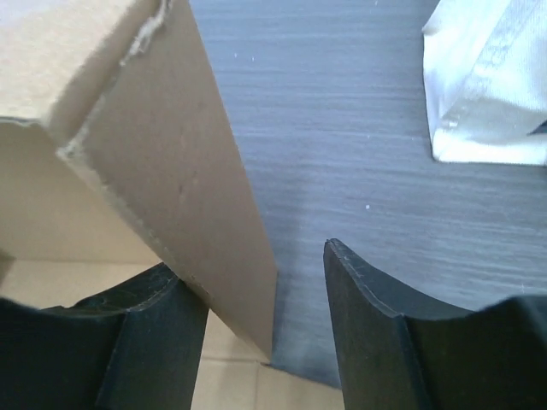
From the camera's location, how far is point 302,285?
221 millimetres

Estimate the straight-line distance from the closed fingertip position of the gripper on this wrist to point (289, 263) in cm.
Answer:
8.4

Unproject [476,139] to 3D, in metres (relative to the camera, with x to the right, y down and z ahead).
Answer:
(0.143, -0.046, 0.235)

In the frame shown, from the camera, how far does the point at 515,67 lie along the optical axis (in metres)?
0.182

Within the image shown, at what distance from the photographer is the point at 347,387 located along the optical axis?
97 mm

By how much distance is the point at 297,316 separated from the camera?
21.2cm

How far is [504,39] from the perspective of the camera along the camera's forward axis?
0.572 ft

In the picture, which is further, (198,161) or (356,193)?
(356,193)

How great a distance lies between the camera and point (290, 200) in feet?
0.831

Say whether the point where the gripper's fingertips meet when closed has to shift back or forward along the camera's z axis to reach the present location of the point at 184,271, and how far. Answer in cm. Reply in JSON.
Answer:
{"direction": "back", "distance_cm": 5.8}

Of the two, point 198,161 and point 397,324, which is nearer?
point 397,324

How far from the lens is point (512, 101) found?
197mm

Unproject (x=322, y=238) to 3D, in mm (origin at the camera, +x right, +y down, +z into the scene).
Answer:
(33, 24, 234)

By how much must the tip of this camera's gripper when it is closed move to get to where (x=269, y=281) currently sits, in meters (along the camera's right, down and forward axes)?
(0.000, 0.027, 0.049)

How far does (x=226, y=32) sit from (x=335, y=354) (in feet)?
1.110

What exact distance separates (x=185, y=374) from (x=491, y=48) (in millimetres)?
213

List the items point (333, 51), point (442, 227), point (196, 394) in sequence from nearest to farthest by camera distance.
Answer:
1. point (196, 394)
2. point (442, 227)
3. point (333, 51)

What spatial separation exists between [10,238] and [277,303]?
0.183 m

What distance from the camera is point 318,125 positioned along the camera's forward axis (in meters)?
0.284

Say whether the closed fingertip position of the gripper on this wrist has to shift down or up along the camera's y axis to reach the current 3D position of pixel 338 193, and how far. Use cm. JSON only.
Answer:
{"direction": "up", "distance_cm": 2.6}

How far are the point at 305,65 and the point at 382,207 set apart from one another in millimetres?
167

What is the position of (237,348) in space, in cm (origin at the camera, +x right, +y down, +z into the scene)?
(-2.4, 9.0, 20.8)

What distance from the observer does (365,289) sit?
8.7 centimetres

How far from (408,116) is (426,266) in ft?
0.417

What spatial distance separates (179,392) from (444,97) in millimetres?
243

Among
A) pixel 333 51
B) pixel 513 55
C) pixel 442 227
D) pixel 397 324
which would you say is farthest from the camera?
pixel 333 51

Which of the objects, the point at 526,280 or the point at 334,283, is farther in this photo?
the point at 526,280
